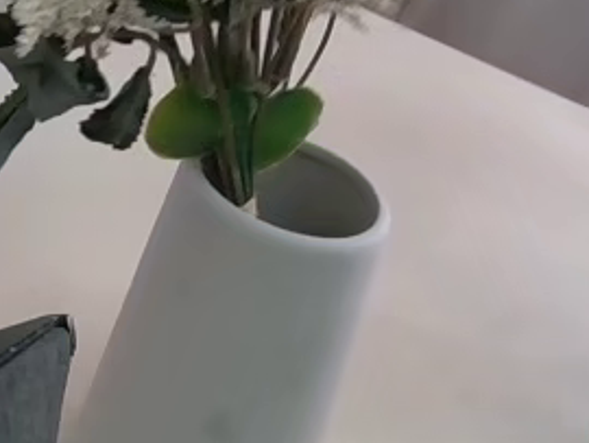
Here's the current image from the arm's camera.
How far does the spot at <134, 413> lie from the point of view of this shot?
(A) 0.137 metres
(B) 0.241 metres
B

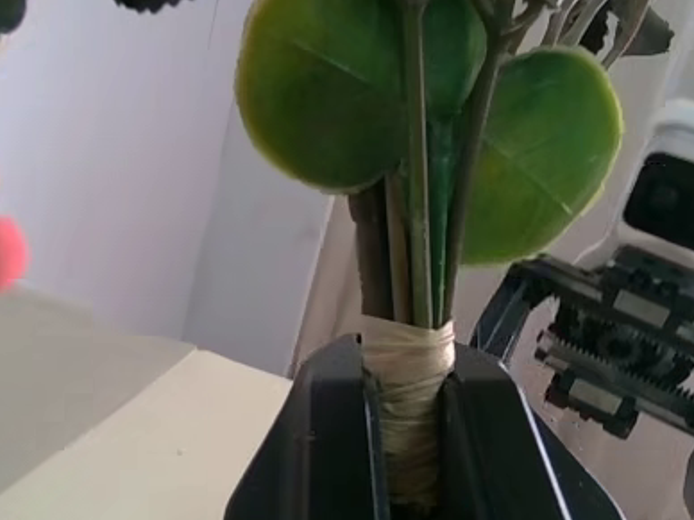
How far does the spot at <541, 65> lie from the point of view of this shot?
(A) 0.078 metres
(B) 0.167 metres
A

